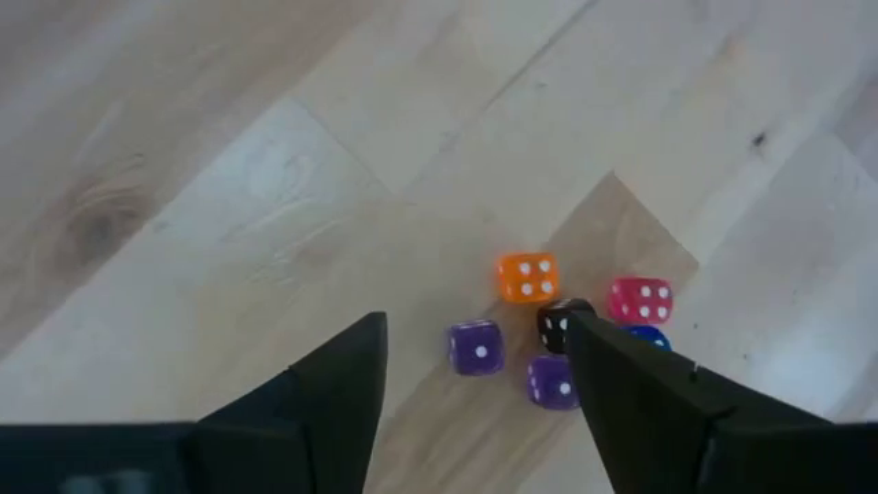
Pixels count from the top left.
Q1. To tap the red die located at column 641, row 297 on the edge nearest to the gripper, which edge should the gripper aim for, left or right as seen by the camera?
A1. left

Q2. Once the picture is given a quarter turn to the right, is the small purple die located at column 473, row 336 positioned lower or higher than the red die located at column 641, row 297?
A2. higher

